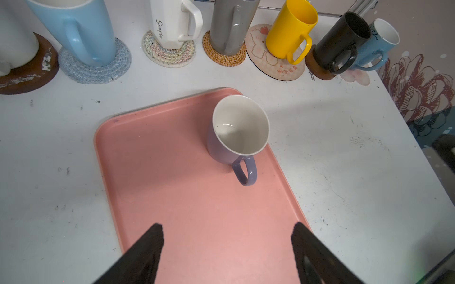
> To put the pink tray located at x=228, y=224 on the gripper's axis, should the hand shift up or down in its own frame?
down
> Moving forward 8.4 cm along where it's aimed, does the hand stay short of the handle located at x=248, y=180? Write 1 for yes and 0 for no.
1
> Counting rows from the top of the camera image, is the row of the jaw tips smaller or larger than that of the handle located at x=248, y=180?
larger
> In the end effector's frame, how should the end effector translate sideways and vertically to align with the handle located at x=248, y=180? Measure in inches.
1.3 in to the right, 2.5 in down
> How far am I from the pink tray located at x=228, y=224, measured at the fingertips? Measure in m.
0.182 m
